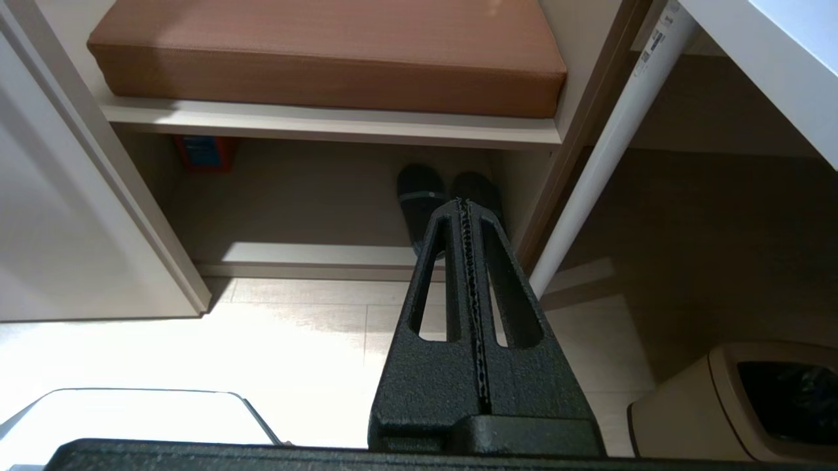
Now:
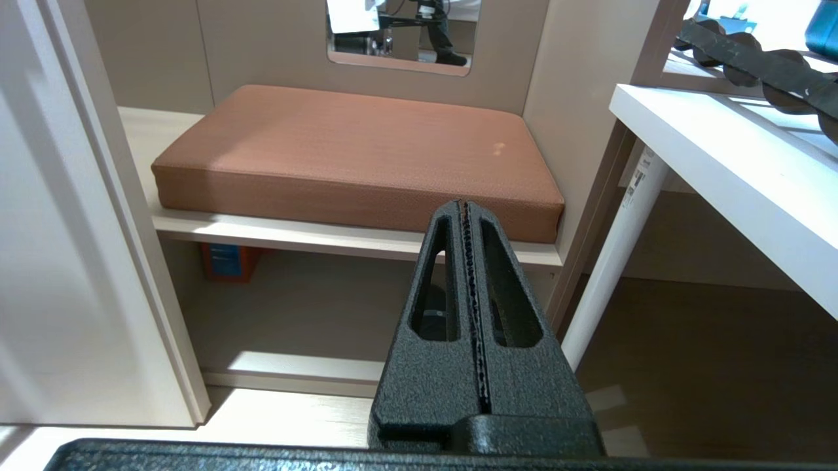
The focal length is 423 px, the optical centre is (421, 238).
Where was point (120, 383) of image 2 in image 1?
[115, 281]
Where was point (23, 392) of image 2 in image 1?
[21, 294]
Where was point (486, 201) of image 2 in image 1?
[480, 72]
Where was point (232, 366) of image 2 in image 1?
[226, 258]
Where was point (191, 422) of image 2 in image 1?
[195, 312]
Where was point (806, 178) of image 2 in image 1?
out of view
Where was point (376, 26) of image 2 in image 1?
out of view
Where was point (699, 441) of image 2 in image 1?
[679, 304]
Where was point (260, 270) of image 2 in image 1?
[241, 158]
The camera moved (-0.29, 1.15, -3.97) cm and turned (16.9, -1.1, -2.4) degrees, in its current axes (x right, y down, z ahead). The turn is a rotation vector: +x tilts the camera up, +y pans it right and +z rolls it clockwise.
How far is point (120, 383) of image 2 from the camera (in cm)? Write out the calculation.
Match in image 1: (115, 281)
Lens distortion: small
Without the rotation = (115, 281) rotated by (-16.9, 1.1, 2.4) degrees = (101, 399)
Parallax in x = 101 − 120 = -19 px
Pixels from centre = 101 − 421 = -320 px
Depth = (focal length × move right − pixels from centre × move ahead) / parallax = (423 × (-0.29) − (-320) × (-3.97)) / (-19) = (-122.67 − 1270.4) / (-19) = -1393.07 / (-19) = 73.3 cm
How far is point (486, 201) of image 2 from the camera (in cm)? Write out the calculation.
Match in image 1: (480, 72)
Lens distortion: small
Without the rotation = (480, 72) rotated by (-16.9, 1.1, 2.4) degrees = (488, 207)
Parallax in y = 207 − 201 = 6 px, too small to triangulate
Depth ≈ 69.2 cm
